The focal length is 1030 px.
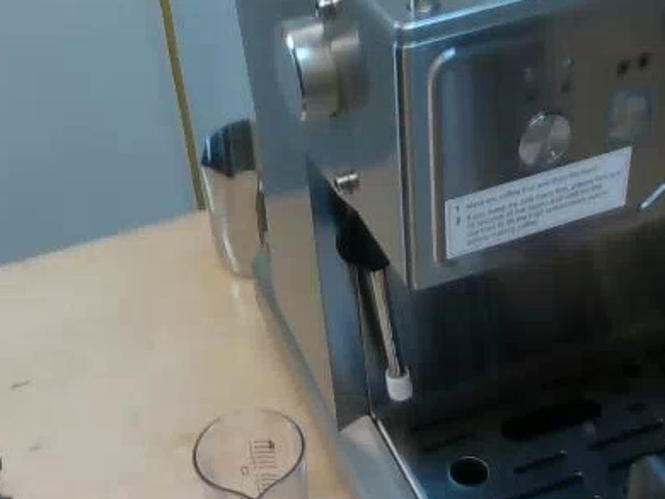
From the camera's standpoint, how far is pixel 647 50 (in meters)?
0.339

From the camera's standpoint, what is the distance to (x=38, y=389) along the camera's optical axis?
680mm

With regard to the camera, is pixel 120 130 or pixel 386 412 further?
pixel 120 130

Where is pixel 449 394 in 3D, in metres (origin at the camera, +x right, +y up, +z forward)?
(0.064, -0.079, 0.562)

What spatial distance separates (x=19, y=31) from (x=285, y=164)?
0.546 meters

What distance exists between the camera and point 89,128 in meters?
1.036

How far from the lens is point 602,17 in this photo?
1.069 ft

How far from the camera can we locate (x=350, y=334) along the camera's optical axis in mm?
526

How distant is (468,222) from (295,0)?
120 mm

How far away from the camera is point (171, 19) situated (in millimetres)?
1003

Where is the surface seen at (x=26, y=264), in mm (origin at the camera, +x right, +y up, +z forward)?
(-237, -12, 794)

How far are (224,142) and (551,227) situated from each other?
15.56 inches

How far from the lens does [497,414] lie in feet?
1.795

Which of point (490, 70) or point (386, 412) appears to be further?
point (386, 412)

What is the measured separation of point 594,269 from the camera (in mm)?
552

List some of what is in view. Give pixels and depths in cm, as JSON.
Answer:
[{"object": "brushed-steel espresso machine", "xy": [555, 138], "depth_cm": 34.7}]

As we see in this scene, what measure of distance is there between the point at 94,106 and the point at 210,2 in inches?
6.00

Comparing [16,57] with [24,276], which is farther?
[16,57]
